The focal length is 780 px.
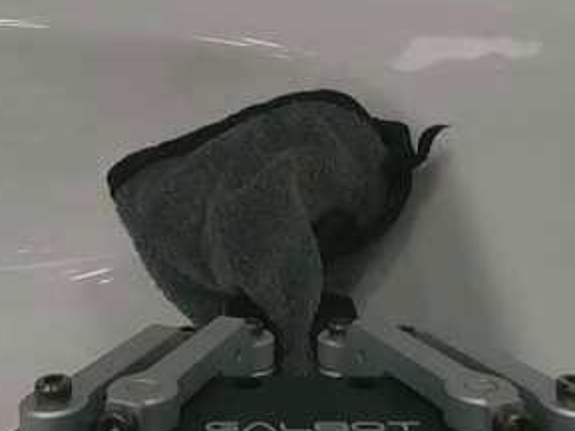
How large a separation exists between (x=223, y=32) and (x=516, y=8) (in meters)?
0.115

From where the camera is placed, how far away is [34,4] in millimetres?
286

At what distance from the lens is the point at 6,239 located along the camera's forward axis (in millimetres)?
304

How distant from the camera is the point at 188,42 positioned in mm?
278

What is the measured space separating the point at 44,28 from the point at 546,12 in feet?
0.633

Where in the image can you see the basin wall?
(574,223)

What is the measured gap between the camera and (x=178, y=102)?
10.96 inches

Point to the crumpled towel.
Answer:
(269, 195)

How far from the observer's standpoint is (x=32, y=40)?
27.6cm

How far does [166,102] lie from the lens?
0.279 m

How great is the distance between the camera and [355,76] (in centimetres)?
27.0

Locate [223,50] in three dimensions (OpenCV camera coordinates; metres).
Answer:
(-0.024, -0.060, 0.278)

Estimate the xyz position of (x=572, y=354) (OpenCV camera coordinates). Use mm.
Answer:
(69, 33, 198)

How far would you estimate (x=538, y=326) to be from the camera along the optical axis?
200mm
